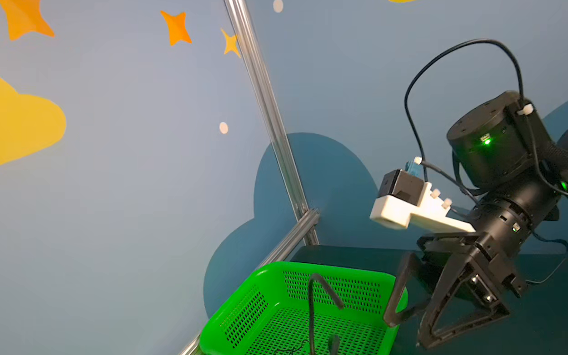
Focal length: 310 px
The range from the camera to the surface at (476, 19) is 580 millimeters.
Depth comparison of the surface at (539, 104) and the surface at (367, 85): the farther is the surface at (367, 85).
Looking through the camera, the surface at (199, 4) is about 728 millimeters away.
